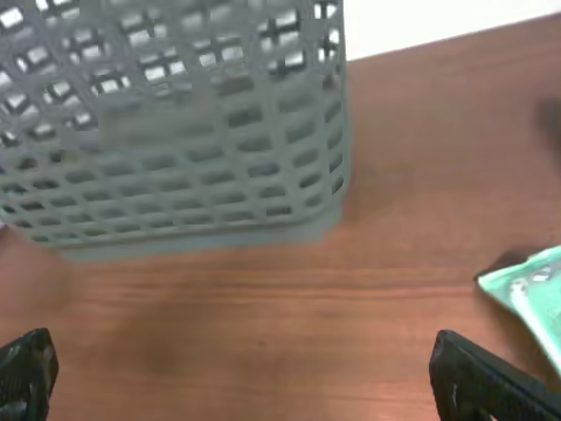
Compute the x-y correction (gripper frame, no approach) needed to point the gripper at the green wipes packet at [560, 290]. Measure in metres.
Right 0.172 metres, then down 0.054 metres.

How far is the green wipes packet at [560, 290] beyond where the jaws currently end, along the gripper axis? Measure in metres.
0.098 metres.

